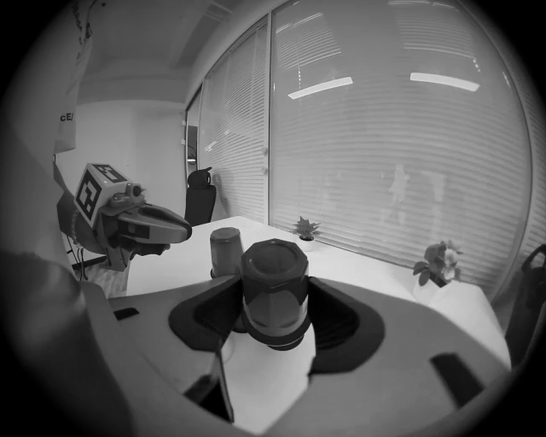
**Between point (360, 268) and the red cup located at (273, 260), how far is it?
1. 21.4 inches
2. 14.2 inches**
2.

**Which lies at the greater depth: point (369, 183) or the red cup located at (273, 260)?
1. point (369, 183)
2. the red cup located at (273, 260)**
1.

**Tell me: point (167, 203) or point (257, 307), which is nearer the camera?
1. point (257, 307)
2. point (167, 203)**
1.

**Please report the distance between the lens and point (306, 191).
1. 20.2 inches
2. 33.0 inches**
1.

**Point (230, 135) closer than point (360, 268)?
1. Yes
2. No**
2.

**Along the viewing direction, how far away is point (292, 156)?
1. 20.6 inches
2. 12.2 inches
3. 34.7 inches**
1.

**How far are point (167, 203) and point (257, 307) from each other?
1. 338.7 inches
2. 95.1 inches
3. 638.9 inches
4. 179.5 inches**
2.

